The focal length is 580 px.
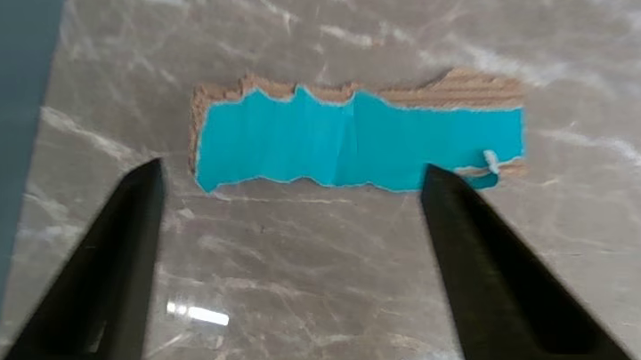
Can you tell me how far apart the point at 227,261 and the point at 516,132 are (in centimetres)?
11.7

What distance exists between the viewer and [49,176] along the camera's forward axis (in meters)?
0.214

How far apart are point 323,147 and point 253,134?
0.032 meters

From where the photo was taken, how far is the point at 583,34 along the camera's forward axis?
0.239 m

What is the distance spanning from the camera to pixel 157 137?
22.0cm

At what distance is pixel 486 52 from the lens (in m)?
0.235

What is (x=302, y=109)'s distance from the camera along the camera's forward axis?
21.4cm

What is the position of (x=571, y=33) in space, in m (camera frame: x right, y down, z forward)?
(0.094, -0.056, 0.238)

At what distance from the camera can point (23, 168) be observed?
0.214 m

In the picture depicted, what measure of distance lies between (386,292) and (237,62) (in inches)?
4.12

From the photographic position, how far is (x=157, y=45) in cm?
22.6

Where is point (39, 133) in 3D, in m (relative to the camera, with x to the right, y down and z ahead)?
(-0.110, -0.018, 0.217)

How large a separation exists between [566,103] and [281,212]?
4.54 inches

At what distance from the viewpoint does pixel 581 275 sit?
223 millimetres
